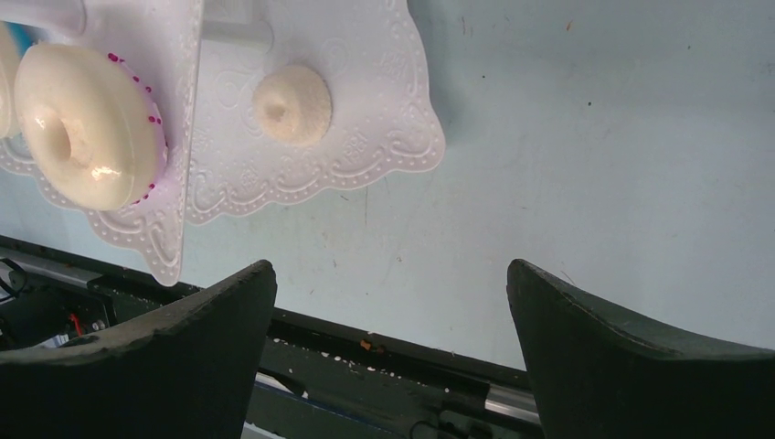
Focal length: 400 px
### If the donut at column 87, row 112 gets towed away from the middle of the image, which side goes first, right or left?
left

### Would you need to add to the donut's x-coordinate to reach the centre's x?
yes

